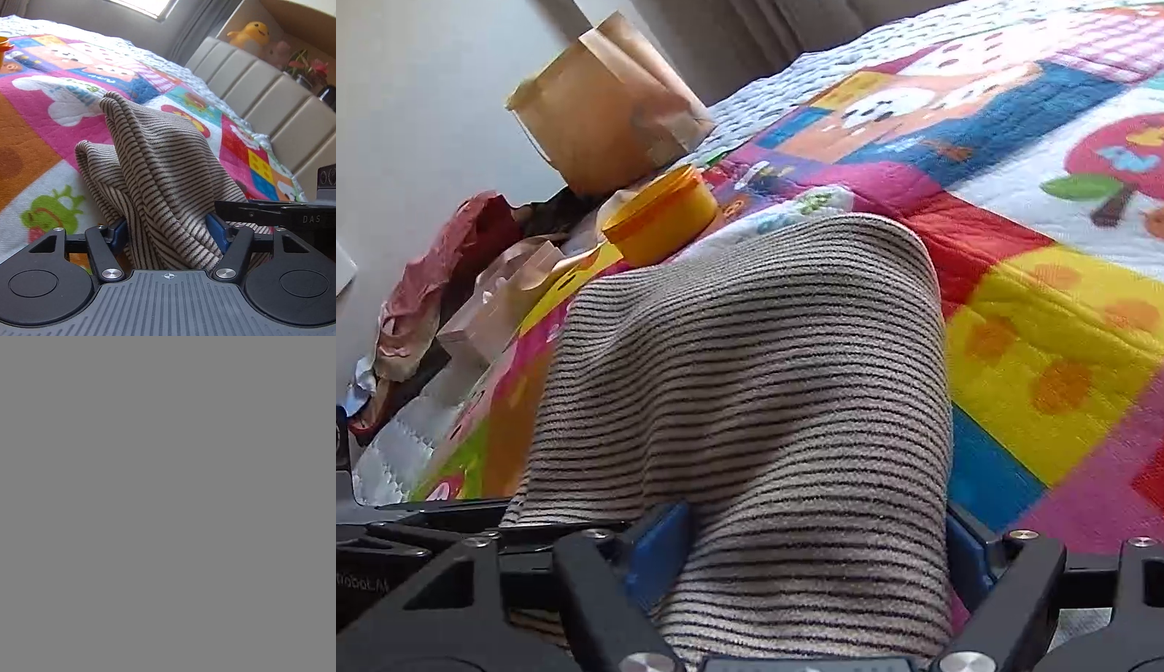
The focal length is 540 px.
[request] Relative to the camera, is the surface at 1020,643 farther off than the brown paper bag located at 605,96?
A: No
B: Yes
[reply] A
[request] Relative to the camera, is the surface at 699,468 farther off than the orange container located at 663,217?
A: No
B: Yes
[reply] A
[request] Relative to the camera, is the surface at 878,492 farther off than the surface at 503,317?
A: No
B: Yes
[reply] A
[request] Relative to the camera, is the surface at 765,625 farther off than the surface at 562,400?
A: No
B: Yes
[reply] A
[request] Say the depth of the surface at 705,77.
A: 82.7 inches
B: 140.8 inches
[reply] A
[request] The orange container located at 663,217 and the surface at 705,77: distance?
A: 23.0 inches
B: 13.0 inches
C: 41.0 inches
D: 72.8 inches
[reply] D
